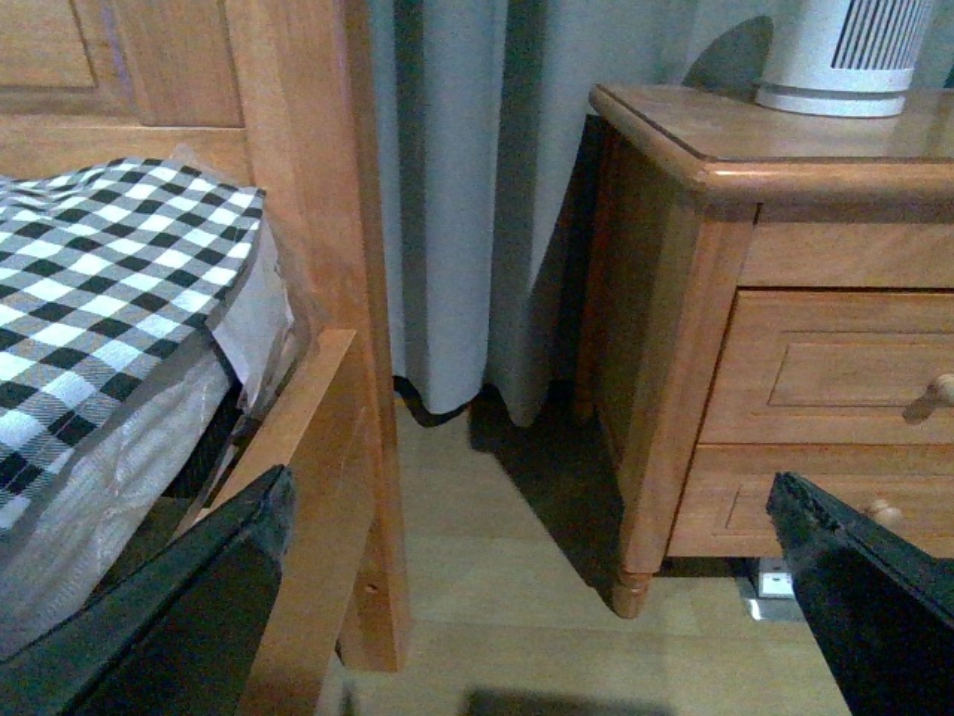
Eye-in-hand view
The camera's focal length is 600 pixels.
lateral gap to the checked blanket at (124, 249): left 16.4 cm
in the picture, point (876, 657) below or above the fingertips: below
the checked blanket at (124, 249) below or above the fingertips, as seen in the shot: above
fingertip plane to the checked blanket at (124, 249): 17.5 cm
